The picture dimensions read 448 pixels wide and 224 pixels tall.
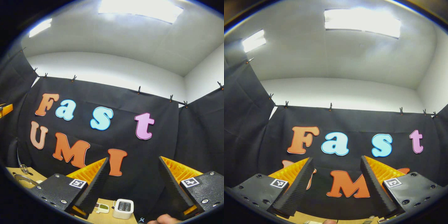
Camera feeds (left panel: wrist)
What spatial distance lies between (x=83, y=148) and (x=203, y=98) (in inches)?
46.20

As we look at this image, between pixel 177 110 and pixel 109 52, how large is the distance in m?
2.154

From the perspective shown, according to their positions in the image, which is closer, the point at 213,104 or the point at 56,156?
the point at 213,104

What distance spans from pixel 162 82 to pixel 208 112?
4.672ft

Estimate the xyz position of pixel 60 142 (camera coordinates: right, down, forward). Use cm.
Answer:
(-47.1, 29.0, 76.1)

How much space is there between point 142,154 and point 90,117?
55.4cm

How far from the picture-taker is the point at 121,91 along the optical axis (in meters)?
0.934

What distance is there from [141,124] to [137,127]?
4.4 cm

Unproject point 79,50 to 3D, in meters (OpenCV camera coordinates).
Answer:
(-0.960, -1.779, 1.995)

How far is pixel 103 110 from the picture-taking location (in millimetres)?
853

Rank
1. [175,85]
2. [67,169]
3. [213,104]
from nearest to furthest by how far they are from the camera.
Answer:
[213,104]
[67,169]
[175,85]

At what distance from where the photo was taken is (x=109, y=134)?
770 mm

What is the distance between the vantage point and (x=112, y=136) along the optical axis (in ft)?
2.501

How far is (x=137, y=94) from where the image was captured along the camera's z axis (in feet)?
2.998

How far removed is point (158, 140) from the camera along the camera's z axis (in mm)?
735

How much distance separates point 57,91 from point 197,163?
1.516 m

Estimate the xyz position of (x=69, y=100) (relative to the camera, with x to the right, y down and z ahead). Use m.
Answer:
(-0.417, -0.121, 0.909)

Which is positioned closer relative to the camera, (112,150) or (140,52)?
(112,150)

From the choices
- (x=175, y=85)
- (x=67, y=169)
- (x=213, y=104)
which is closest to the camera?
(x=213, y=104)

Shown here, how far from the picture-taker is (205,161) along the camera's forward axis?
38.2 cm

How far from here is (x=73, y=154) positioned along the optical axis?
72.3 cm

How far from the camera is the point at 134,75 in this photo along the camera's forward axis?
176.3 cm
